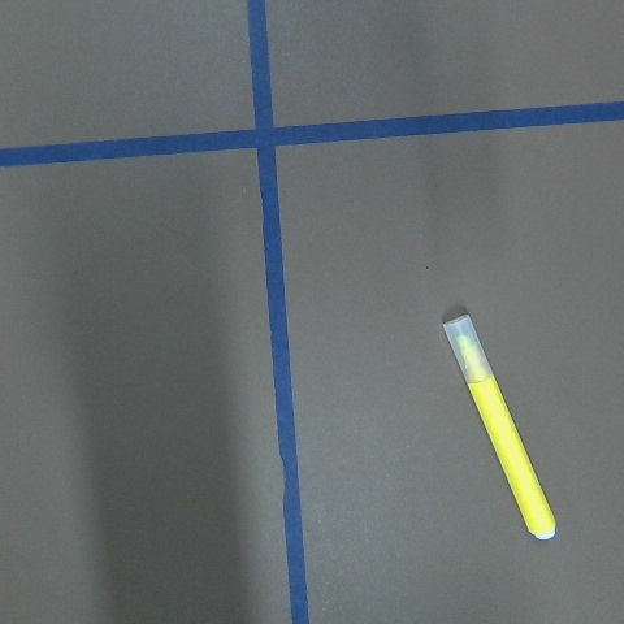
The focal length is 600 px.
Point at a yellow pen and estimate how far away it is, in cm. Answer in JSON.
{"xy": [502, 427], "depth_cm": 34.0}
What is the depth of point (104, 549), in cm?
35.7
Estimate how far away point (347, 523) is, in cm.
35.4
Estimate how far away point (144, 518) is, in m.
0.355
